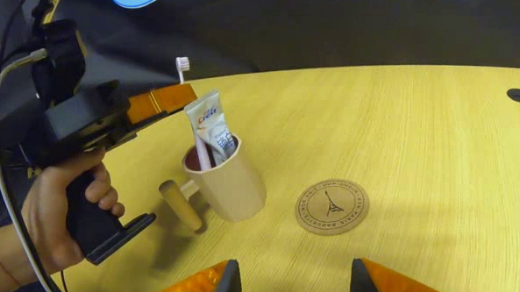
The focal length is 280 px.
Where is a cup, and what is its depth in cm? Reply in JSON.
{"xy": [231, 186], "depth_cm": 30.8}
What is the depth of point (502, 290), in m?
0.16
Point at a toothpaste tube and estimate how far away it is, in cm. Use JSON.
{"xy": [203, 110], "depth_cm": 29.4}
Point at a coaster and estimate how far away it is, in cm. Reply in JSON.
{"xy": [332, 206], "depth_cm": 31.2}
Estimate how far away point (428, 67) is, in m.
0.54
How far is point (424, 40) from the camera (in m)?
0.51
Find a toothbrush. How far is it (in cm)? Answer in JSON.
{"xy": [203, 151], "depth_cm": 30.2}
